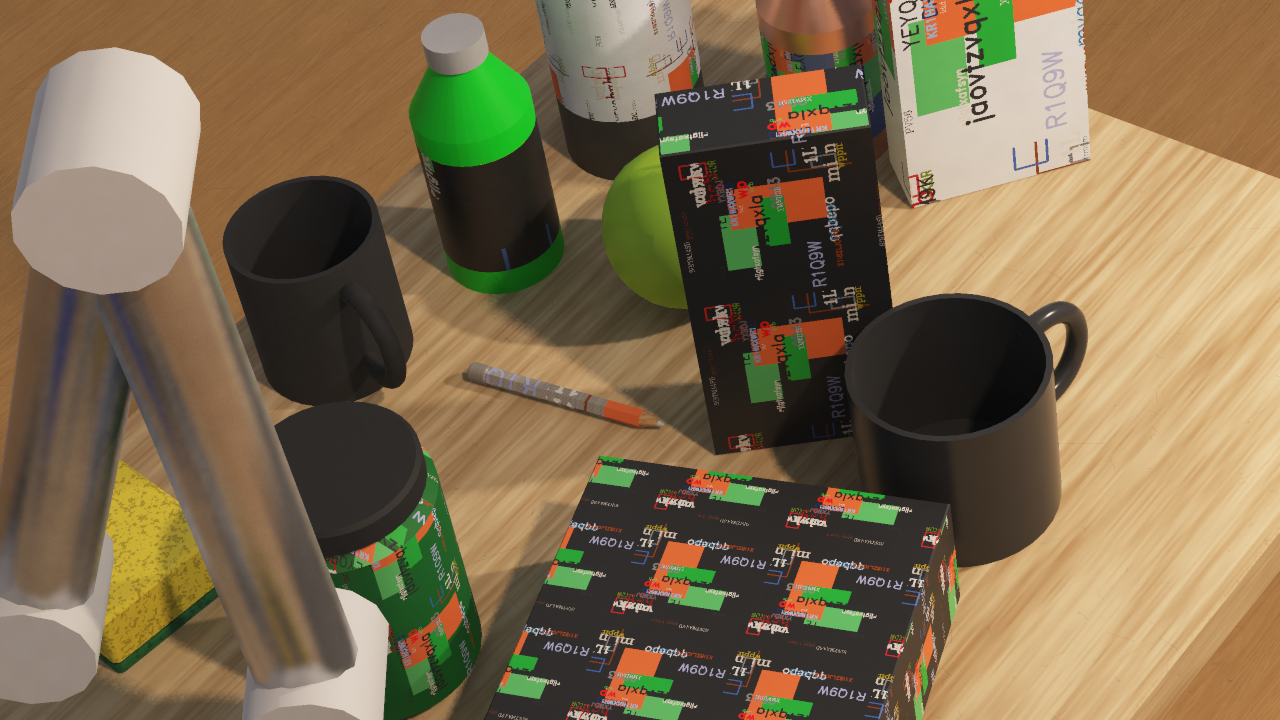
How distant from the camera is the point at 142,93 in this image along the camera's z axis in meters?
0.930

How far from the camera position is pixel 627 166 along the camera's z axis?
1387mm

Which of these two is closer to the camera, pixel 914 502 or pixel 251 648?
pixel 251 648

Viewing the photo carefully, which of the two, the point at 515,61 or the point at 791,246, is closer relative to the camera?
the point at 791,246

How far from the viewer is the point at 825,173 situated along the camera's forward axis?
3.998 ft

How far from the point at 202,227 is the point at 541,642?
1746mm

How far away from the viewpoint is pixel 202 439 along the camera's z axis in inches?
39.31

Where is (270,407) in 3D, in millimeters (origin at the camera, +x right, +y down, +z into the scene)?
(-179, 23, 1403)

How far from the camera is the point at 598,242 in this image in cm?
145.3

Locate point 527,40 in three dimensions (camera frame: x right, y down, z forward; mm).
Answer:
(-117, -333, 3010)

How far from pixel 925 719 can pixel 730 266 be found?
21.2 cm

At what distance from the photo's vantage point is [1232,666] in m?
2.301

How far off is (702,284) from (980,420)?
155mm

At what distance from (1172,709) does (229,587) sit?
136.4 centimetres

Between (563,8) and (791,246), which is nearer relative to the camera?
(791,246)

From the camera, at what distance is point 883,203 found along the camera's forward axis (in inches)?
56.77

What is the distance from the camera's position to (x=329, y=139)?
2942mm

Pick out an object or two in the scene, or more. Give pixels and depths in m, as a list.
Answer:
- mug (330, 310): 1.356 m
- bottle (483, 162): 1.376 m
